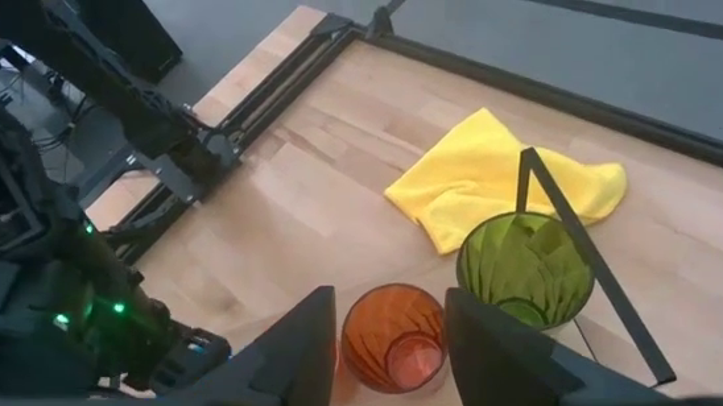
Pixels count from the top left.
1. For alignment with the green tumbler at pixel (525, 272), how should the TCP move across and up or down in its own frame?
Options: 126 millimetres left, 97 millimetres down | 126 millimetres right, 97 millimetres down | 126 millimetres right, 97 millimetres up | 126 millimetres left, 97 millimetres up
126 millimetres right, 97 millimetres down
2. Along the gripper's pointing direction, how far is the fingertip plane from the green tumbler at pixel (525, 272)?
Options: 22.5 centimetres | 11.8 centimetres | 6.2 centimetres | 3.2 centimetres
22.5 centimetres
